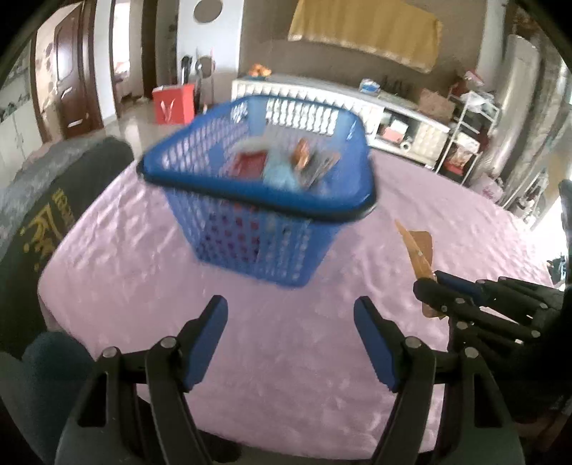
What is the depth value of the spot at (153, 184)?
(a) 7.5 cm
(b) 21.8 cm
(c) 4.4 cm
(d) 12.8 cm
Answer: d
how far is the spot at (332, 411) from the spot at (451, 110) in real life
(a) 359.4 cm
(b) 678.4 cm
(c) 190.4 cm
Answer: c
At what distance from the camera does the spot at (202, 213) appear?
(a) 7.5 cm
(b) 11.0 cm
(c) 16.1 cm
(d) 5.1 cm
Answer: c
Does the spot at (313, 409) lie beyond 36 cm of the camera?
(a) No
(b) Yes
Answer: a
